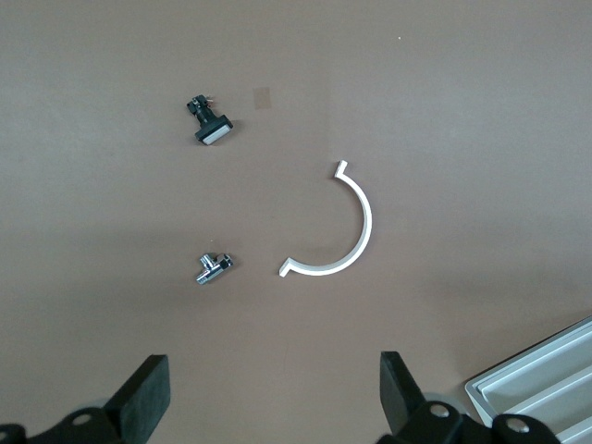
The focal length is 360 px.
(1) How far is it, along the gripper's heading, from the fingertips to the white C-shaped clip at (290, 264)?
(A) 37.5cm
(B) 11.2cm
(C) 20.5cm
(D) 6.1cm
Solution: A
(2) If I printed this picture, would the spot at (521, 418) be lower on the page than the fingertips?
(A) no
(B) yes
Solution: B
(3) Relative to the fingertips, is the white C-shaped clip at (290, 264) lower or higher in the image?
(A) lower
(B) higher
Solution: B
